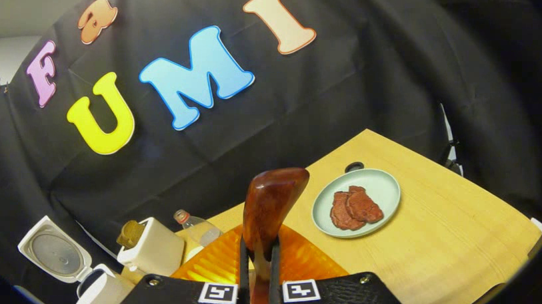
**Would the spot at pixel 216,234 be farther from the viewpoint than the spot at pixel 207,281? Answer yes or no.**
yes

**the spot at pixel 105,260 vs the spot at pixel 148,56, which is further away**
spot at pixel 105,260

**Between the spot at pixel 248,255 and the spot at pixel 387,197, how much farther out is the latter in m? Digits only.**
0.277

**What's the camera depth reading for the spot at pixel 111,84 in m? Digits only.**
0.611

